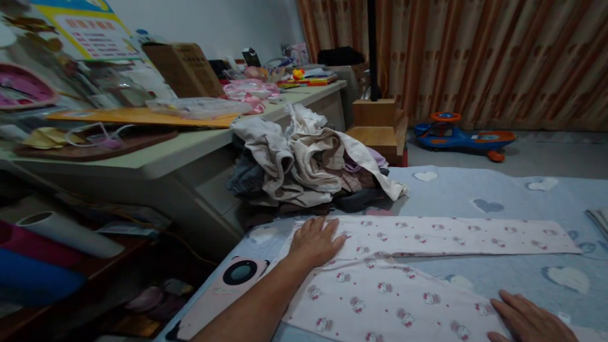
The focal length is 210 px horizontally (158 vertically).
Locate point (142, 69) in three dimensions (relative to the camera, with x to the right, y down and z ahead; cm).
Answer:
(-49.5, -42.6, 91.5)

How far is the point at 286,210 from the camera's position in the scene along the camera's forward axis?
0.53 meters

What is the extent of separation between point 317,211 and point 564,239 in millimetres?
554

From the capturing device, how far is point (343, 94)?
4.335 ft

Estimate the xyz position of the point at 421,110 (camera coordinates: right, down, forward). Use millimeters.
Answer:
(1043, -736, 1767)

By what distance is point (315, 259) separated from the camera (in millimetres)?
367

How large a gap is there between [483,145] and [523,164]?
23.88 inches

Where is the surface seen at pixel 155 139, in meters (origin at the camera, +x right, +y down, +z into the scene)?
(-0.271, -0.075, 0.509)

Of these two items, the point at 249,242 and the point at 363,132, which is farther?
the point at 363,132

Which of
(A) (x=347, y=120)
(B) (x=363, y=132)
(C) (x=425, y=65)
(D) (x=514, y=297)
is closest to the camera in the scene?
(D) (x=514, y=297)

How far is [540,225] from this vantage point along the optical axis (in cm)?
32.2

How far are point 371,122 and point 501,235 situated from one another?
793 millimetres

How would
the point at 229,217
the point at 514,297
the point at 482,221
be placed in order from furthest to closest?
the point at 229,217
the point at 482,221
the point at 514,297

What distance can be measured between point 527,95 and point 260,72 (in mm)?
1940

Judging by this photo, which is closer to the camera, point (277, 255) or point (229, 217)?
point (277, 255)

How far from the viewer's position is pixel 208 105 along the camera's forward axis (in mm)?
611

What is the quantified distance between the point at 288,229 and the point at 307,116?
366mm

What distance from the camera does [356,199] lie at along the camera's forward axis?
1.571ft

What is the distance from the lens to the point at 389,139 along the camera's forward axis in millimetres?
801

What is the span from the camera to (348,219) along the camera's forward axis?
486 millimetres

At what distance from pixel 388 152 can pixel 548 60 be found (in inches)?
64.40

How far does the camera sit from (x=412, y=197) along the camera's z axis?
0.51 metres

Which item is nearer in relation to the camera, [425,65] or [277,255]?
[277,255]
